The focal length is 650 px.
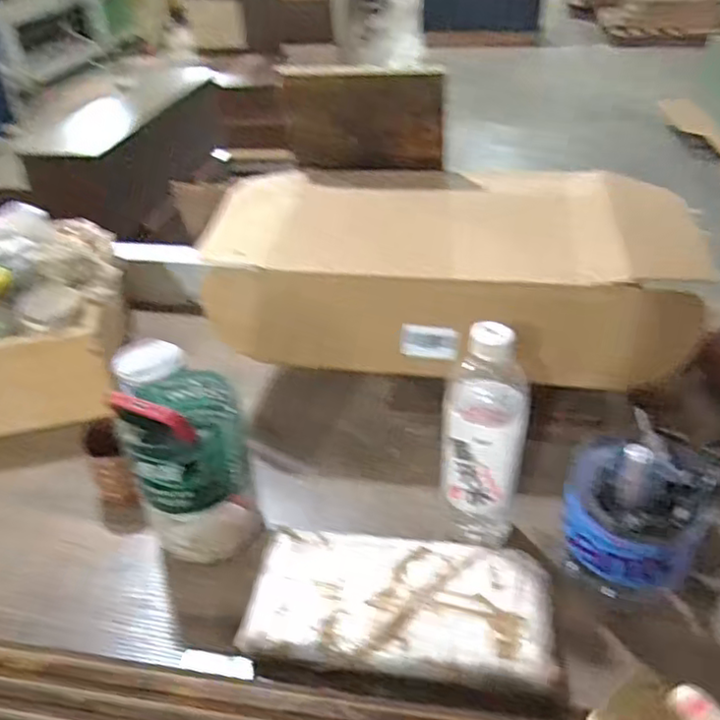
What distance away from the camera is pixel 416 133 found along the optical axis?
33.04 inches

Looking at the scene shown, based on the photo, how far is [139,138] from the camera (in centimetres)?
262.5

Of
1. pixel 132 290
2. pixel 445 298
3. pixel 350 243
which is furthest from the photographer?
pixel 132 290

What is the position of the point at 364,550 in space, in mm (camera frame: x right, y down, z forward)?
(4, 160, 545)

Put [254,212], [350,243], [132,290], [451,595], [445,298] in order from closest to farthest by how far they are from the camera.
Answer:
[451,595] → [445,298] → [350,243] → [254,212] → [132,290]

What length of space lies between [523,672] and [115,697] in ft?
0.964

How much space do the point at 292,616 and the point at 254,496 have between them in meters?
0.164

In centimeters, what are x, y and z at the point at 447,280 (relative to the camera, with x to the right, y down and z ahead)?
(8.4, -7.6, 62.0)

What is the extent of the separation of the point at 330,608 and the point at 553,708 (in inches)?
6.78

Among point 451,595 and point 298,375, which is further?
point 298,375

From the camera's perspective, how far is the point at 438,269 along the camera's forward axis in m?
0.642

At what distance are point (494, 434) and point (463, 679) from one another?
184 millimetres

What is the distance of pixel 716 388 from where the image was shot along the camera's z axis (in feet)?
2.423

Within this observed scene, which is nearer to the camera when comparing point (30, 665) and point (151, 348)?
point (30, 665)

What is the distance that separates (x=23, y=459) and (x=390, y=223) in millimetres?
482

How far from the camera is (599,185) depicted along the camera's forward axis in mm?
796

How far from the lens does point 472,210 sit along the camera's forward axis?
741 mm

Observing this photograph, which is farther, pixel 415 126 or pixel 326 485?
pixel 415 126

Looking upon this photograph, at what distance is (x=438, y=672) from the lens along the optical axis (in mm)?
467

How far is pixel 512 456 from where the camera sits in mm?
550

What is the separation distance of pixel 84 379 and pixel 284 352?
0.927 ft

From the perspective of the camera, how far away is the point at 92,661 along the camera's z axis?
49.5 cm

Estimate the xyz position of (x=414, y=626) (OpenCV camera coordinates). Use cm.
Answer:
(4.1, 19.8, 48.2)
